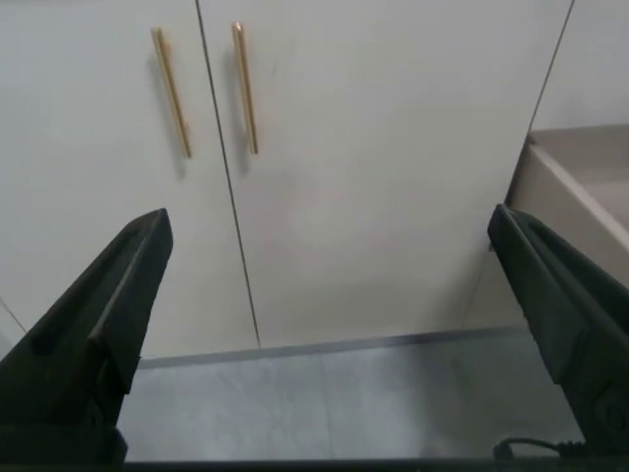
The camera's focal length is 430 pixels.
the spot at x=426, y=84 → the spot at x=226, y=45 length (centimetres) ... 23
the spot at x=397, y=157 → the spot at x=178, y=164 length (centimetres) ... 28
the spot at x=330, y=116 → the spot at x=536, y=387 length (centimetres) ... 72
depth to the spot at x=226, y=45 (centimetres) ... 45
lens-to-spot at x=330, y=116 distance (centimetres) ... 52
the spot at x=426, y=84 camera depth (centimetres) ... 51
